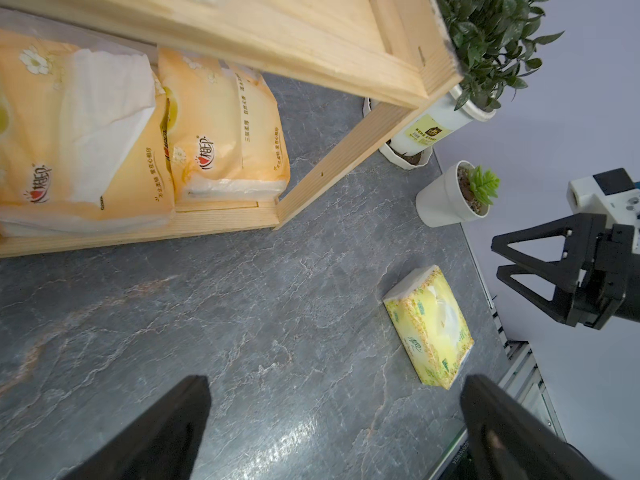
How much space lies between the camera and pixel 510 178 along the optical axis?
51.8cm

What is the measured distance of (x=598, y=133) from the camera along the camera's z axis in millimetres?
415

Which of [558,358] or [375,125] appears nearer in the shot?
[375,125]

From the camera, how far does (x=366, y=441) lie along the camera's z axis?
30.2cm

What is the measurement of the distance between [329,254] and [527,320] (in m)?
0.490

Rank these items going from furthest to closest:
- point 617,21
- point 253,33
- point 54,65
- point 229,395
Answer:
point 617,21, point 229,395, point 54,65, point 253,33

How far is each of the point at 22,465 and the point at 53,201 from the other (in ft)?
0.510

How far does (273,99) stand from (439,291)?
298mm

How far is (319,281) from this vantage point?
32.3 cm

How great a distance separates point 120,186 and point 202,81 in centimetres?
10.3

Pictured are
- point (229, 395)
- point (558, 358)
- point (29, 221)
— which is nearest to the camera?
point (29, 221)

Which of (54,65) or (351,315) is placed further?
(351,315)

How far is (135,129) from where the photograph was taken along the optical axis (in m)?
0.199

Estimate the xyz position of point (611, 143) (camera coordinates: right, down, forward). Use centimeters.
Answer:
(46.4, -14.4, 40.6)

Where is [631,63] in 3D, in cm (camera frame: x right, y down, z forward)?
(46.5, -24.7, 37.8)

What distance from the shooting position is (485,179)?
384mm

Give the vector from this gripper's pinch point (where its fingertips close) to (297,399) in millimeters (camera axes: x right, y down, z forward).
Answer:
(-27, 100, 178)

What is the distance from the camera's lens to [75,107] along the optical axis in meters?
0.188

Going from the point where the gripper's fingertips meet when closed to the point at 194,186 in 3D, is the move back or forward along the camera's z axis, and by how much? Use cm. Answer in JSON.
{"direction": "forward", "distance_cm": 12.2}

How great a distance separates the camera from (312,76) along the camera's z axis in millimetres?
102

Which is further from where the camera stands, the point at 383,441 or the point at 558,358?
the point at 558,358

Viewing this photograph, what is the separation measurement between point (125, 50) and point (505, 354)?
66.7 cm

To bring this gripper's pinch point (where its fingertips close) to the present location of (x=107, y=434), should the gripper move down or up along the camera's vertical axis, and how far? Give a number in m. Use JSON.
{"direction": "down", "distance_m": 0.080}

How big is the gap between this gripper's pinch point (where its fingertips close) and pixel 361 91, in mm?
112

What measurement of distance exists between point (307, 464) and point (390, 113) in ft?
0.976

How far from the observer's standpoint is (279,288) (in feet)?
0.968

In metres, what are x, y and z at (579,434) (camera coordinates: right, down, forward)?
(0.519, 0.364, 0.520)
